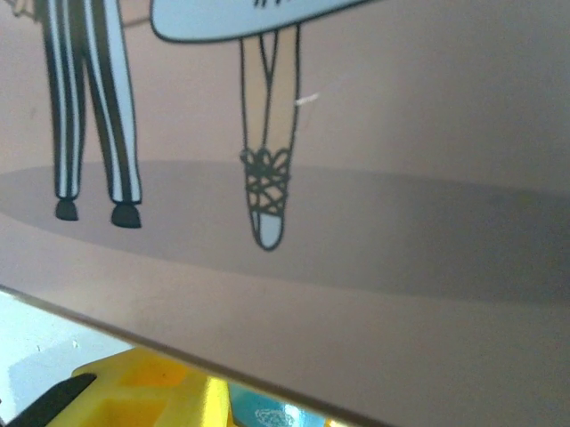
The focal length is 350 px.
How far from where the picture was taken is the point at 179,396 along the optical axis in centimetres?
5.8

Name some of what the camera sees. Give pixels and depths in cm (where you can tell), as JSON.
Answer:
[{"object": "padlock", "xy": [280, 415]}, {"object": "pink box", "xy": [355, 132], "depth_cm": 3.2}]

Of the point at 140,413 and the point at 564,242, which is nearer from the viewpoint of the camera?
the point at 564,242

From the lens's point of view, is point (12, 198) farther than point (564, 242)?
Yes

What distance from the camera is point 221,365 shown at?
0.04 metres

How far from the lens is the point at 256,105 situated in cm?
3.7

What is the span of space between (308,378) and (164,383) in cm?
3.9

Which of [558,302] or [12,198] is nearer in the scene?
[558,302]

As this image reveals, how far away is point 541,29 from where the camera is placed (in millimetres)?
25

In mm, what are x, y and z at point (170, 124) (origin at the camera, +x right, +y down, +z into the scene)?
(-14, -11, 43)

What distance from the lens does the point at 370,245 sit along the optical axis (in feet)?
0.11

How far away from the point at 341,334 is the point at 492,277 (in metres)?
0.01

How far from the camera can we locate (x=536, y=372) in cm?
2.8

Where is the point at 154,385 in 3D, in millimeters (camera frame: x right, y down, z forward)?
(-23, 31, 63)

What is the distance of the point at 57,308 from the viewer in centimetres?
6.1

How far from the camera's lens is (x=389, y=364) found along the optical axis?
3.3cm

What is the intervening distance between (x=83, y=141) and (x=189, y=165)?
21mm
